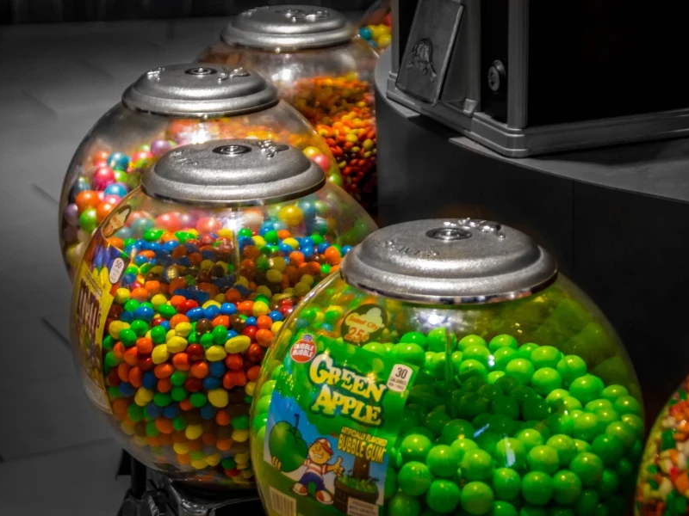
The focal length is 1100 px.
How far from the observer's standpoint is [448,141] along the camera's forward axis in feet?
4.72

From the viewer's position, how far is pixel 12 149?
4.01 metres

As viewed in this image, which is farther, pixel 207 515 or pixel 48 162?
pixel 48 162

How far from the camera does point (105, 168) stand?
1.72 metres

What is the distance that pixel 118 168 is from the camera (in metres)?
1.71

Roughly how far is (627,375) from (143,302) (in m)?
0.56

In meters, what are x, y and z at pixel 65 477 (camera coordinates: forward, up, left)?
(2.25, -0.45, 0.57)

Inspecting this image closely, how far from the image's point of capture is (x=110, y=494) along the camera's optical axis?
221 centimetres

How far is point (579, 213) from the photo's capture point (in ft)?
4.02

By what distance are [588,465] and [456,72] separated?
66 centimetres

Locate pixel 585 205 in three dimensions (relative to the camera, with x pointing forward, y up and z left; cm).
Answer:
(121, 6, -27)

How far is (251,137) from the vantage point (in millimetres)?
1619

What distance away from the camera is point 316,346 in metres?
1.01

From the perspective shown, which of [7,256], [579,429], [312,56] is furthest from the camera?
[7,256]

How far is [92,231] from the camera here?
169 centimetres

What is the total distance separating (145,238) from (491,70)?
48cm

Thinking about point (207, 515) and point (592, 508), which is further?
point (207, 515)

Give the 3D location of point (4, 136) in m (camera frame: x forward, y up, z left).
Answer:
(4.14, 0.46, 1.29)

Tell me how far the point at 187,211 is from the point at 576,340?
1.61 feet

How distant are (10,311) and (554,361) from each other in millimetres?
2197

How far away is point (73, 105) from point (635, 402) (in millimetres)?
3722

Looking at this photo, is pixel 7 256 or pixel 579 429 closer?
pixel 579 429

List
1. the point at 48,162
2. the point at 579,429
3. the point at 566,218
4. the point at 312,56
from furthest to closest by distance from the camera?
the point at 48,162 > the point at 312,56 > the point at 566,218 > the point at 579,429
